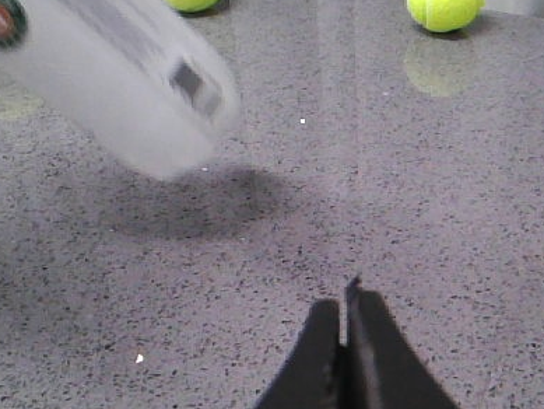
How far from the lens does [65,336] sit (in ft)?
1.13

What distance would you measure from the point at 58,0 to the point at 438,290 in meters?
0.22

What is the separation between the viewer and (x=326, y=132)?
18.95 inches

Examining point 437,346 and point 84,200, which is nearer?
point 437,346

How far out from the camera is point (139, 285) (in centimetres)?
36.8

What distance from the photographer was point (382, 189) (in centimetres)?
42.1

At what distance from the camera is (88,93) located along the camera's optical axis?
321 mm

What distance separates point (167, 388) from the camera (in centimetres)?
31.4

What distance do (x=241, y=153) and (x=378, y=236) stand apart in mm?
125

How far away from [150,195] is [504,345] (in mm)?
227

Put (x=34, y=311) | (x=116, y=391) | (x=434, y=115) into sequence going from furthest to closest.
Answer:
(x=434, y=115)
(x=34, y=311)
(x=116, y=391)

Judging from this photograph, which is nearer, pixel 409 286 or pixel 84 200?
pixel 409 286

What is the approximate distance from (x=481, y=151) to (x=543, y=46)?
186 millimetres

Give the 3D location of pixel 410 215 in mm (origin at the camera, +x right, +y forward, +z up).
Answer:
(81, 398, -6)

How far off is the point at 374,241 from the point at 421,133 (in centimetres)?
12.2

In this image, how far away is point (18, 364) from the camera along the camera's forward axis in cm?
33.3

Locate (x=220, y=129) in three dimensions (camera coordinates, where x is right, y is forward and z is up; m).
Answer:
(-0.026, 0.346, 0.038)

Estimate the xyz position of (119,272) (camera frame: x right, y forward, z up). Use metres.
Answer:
(-0.080, 0.378, -0.035)

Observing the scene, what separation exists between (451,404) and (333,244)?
0.30 metres

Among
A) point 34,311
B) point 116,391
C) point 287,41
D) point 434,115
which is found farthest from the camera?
point 287,41

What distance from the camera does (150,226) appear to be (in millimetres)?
408

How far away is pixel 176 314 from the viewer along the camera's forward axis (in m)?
0.35

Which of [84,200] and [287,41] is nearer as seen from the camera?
[84,200]
